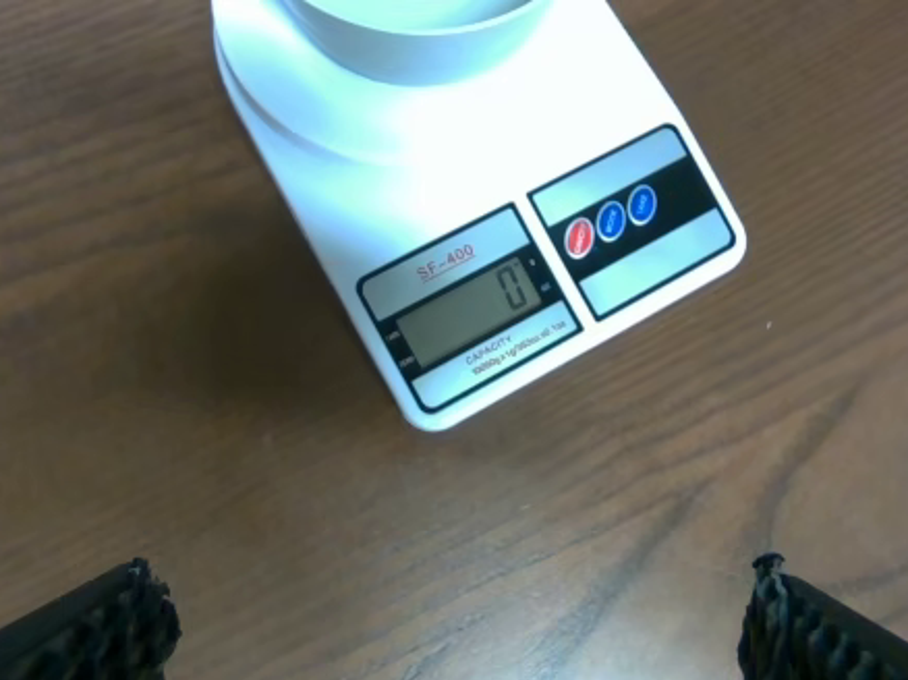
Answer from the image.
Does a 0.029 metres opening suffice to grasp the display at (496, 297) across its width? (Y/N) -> Y
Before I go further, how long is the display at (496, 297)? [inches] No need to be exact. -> It comes to about 2 inches.
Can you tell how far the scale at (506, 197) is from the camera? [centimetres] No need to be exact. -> Its depth is about 25 centimetres.
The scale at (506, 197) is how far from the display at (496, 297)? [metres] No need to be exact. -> I get 0.04 metres.
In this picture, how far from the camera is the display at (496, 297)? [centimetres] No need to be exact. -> Close to 25 centimetres.
